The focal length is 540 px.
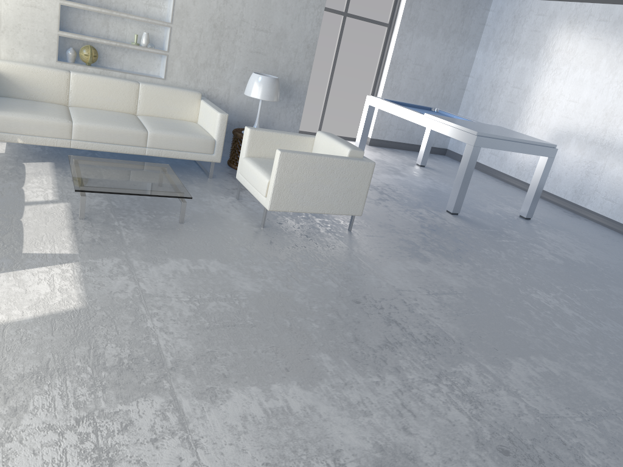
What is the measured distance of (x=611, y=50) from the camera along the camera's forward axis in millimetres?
6545

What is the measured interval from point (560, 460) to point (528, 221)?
4.15 m

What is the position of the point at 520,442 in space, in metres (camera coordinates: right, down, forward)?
(0.87, 0.87, 2.24)

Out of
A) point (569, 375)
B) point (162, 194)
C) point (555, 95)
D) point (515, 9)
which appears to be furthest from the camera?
point (515, 9)

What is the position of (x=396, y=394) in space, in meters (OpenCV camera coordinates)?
(0.37, 0.71, 2.36)

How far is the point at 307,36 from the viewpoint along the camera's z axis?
554 cm

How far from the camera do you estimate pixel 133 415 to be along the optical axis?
1906 millimetres

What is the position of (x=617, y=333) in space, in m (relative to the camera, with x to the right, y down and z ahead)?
(2.00, 0.66, 3.54)

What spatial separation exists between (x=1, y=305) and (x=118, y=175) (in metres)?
1.57

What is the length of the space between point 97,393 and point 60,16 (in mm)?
3991

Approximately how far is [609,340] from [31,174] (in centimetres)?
410

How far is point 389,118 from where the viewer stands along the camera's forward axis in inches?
327

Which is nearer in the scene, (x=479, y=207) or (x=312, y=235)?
(x=312, y=235)

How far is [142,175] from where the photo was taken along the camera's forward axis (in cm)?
386

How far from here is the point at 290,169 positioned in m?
3.77

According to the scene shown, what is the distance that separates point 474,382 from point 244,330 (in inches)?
44.5

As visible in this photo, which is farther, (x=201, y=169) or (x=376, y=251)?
(x=201, y=169)

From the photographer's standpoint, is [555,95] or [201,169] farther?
[555,95]

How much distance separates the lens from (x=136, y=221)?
355cm

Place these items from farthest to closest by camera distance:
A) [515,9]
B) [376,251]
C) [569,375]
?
[515,9] > [376,251] > [569,375]

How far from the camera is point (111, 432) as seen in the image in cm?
181

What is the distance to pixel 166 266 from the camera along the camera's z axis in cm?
303

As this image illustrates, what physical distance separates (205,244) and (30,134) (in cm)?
176
